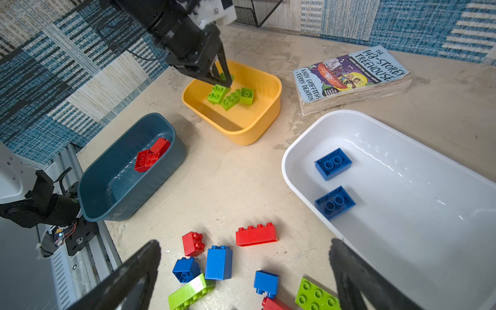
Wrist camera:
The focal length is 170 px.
Under 10 cm from my fingertips to the red lego @ 252,236?

no

Horizontal alignment with the yellow bin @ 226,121 requires moving which way, left or right? Reply in plain English.

Left, that's it.

What's the depth to the yellow bin in centimeters? Reply in plain English.

Somewhere near 45.9 cm.

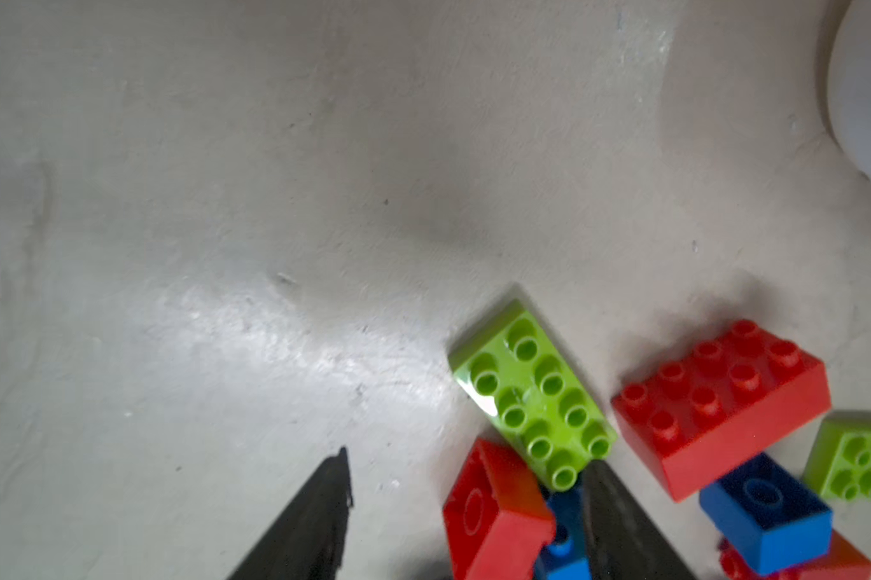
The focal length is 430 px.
Under 9 cm from my fingertips to the small lime-green lego @ 513,372?

yes

Horizontal alignment with the red lego @ 725,402 requires moving which way, left or right? Reply in plain English.

Right, that's it.

What's the depth to the red lego @ 725,402 in centimeters? Reply in plain English.

Somewhere near 14.7 cm.

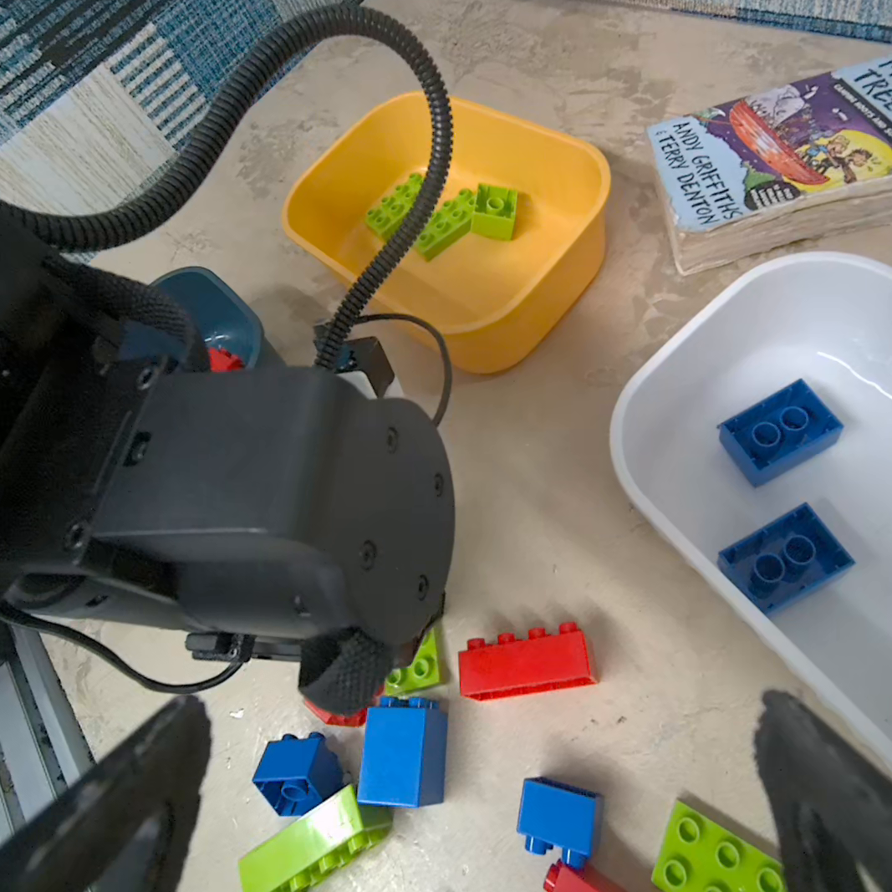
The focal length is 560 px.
Under 10 cm from my fingertips to the red lego @ 545,662?

no

